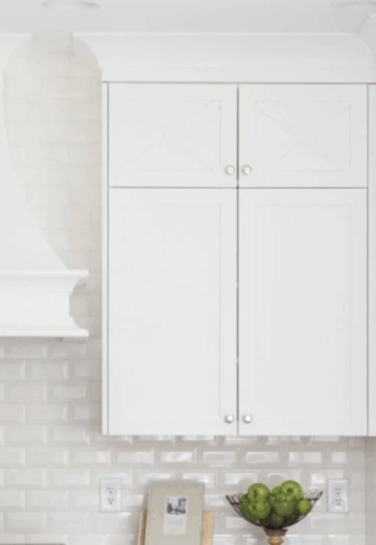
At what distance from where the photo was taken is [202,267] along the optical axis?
439 cm

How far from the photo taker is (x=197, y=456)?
15.4 ft

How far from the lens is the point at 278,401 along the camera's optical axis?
4370 millimetres

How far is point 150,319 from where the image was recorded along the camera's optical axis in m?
4.37

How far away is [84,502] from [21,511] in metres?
0.24

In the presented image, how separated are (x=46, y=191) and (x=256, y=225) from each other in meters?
0.83

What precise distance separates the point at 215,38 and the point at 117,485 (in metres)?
1.65

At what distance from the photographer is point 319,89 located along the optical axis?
4.51 meters

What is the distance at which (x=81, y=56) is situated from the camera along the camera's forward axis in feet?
15.3

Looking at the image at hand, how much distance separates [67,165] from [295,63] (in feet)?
3.00

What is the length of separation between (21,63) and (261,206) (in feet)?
3.51

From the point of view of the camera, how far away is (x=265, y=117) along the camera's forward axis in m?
4.47

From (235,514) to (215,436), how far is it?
1.01 feet

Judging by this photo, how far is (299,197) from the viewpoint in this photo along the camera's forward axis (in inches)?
175

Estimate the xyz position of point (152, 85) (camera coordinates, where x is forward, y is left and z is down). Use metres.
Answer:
(4.44, 0.13, -0.64)

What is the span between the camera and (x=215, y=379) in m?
4.35

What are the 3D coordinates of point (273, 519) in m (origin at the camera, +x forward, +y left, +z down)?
(4.39, -0.30, 0.87)

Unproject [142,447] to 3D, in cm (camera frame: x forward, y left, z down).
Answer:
(467, 17, 65)
